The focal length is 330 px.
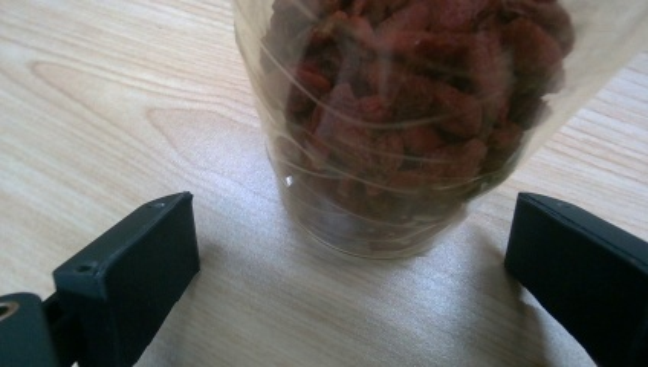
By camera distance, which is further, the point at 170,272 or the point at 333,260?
the point at 333,260

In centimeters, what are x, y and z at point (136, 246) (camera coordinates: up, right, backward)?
(-1.2, -3.4, -6.1)

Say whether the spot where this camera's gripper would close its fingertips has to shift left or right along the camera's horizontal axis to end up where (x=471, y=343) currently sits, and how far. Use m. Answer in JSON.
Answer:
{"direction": "right", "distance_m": 0.030}

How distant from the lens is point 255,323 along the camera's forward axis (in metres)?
0.089

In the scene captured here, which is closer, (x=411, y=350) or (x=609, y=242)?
(x=609, y=242)

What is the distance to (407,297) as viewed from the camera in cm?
9.2

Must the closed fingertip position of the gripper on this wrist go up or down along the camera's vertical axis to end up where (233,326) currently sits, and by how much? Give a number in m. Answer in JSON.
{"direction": "down", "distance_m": 0.032}

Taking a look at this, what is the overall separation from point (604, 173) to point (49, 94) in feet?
0.665

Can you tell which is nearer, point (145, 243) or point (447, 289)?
point (145, 243)

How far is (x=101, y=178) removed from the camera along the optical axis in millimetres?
110

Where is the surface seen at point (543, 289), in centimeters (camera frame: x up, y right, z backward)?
(-2.4, 4.9, -7.4)

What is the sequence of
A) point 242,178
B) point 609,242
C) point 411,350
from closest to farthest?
point 609,242 < point 411,350 < point 242,178

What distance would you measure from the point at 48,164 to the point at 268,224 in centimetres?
8.0

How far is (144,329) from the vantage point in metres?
0.063

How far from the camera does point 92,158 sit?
4.46 inches

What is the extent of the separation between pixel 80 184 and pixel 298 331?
0.086 metres

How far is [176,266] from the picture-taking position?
0.074 meters

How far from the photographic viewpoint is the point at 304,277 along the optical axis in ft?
0.310

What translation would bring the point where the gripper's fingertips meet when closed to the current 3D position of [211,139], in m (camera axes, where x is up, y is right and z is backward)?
(0.022, -0.048, -0.005)

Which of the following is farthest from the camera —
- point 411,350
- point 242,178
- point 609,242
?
point 242,178

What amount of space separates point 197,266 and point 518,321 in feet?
0.294

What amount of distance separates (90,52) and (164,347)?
0.123 meters

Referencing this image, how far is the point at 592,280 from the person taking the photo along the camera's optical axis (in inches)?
2.45

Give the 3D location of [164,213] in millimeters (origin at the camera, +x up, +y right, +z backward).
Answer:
(-6, -34, -70)

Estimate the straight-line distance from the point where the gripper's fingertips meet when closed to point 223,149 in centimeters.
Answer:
4.7

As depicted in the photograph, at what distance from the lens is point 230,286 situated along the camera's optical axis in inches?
3.68
